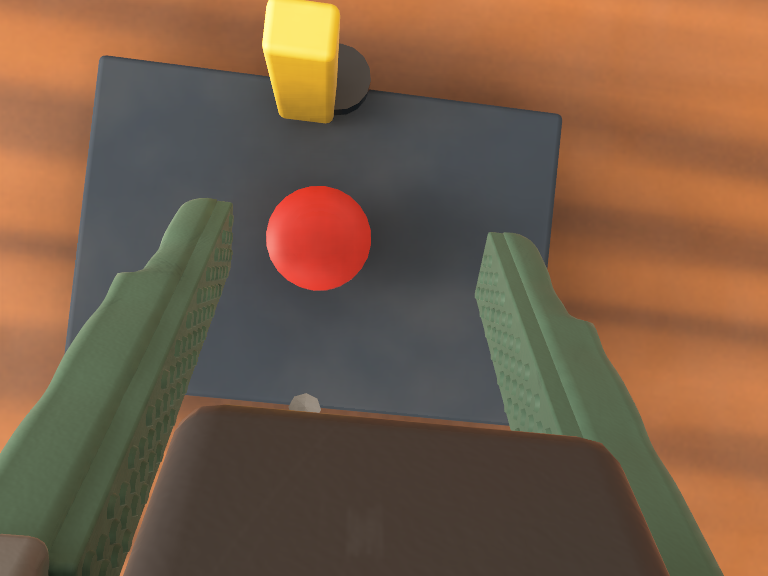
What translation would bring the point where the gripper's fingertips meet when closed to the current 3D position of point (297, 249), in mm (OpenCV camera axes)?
(-15, 0, 9)

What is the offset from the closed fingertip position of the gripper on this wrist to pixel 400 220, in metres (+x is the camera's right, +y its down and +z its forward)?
(0.011, -0.010, 0.035)

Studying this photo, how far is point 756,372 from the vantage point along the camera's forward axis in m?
0.252

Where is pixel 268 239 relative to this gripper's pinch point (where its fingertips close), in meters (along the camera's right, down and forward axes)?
(-0.023, -0.003, 0.011)

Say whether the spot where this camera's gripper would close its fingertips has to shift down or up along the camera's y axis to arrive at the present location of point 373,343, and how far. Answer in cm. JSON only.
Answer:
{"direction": "down", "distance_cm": 2.4}

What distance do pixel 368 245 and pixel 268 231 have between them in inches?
0.98

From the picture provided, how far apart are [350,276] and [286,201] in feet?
0.080

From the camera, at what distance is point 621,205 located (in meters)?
0.249

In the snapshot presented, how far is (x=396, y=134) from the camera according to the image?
0.203 m

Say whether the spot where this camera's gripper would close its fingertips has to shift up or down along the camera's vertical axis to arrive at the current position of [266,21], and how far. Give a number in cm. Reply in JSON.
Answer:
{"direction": "up", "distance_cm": 4.5}

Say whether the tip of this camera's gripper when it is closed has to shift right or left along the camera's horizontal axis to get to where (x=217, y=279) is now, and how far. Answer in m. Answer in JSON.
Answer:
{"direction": "left", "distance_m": 0.028}

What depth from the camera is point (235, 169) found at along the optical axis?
200 mm

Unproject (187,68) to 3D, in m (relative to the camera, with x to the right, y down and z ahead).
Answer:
(-0.054, -0.060, 0.199)

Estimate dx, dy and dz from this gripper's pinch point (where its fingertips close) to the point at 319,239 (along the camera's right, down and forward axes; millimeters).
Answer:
(-10, -3, 10)

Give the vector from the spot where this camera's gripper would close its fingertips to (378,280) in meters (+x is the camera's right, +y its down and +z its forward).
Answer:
(0.004, 0.007, 0.034)

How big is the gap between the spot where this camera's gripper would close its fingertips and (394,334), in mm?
41

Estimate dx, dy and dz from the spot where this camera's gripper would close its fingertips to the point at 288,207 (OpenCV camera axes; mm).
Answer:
(-17, -11, 10)

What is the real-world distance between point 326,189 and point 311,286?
24mm

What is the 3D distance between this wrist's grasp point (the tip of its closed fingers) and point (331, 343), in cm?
4.1

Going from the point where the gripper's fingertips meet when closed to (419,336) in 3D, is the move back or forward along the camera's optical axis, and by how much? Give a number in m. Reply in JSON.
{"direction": "forward", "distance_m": 0.034}
